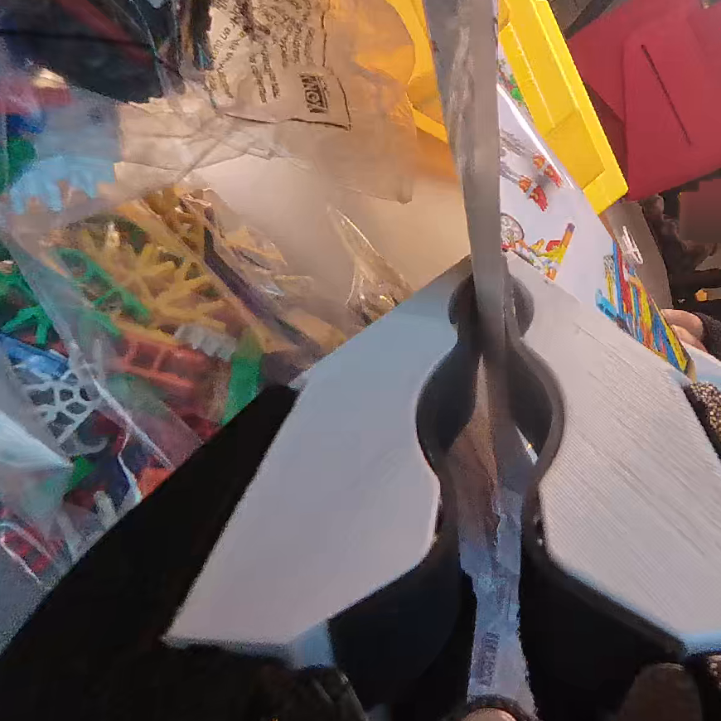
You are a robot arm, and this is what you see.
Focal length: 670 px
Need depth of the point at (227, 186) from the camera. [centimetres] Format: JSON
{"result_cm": 25.6}
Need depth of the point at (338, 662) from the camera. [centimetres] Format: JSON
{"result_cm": 6.8}
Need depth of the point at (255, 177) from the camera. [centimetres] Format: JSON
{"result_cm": 27.4}
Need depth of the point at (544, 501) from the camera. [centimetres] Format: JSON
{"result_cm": 7.6}
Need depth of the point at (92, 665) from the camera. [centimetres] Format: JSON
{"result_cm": 7.0}
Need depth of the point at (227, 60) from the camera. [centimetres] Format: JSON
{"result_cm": 16.2}
